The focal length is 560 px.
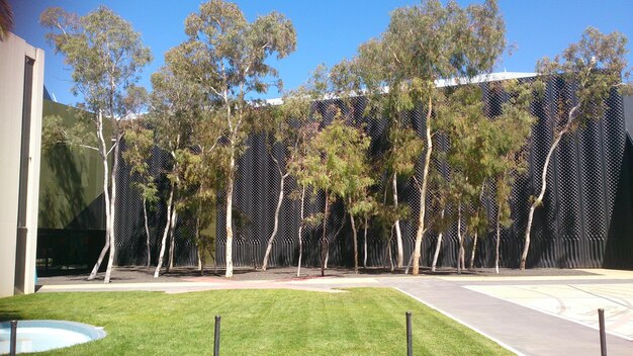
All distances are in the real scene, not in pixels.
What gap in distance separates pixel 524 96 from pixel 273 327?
22.8m

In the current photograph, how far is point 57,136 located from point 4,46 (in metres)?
10.8

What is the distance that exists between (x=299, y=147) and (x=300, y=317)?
784 inches

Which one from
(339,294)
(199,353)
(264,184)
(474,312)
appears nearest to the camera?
(199,353)

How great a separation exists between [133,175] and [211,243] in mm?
10608

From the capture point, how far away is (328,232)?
117 feet

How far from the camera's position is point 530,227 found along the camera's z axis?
1225 inches

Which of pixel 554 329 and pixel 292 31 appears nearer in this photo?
pixel 554 329

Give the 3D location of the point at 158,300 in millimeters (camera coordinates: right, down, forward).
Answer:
(-4860, 3773, 17266)

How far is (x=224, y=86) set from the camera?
29.1 m

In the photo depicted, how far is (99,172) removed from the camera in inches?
1442

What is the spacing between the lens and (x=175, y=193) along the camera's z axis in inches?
1238

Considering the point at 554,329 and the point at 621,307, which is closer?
the point at 554,329

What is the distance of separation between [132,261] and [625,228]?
32.0 meters

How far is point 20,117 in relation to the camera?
20.0m

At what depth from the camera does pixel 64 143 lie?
97.5 feet

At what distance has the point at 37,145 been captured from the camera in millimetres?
21047

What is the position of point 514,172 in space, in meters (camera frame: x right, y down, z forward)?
(11.04, -0.31, 31.41)

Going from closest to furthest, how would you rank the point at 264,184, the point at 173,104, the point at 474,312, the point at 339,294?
the point at 474,312 < the point at 339,294 < the point at 173,104 < the point at 264,184

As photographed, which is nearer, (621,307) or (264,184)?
(621,307)

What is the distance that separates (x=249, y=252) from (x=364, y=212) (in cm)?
1082

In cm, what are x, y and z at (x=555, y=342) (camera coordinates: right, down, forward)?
(439, 302, 1032)

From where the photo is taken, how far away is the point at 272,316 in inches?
539
